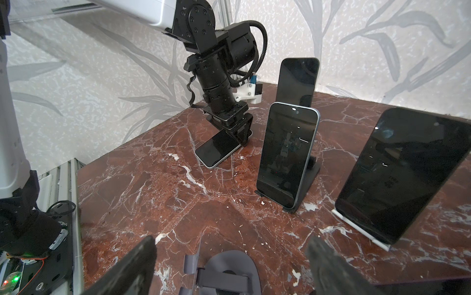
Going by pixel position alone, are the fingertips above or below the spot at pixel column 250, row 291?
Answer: above
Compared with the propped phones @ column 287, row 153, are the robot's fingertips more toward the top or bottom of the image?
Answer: bottom
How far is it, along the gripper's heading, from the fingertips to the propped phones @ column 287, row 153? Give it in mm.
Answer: 153 mm
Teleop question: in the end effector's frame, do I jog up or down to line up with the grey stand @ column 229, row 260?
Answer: down
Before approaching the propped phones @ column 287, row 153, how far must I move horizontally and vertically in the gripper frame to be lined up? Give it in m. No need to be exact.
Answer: 0.09 m right and 0.03 m down
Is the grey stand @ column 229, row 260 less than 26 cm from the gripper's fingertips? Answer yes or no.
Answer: yes
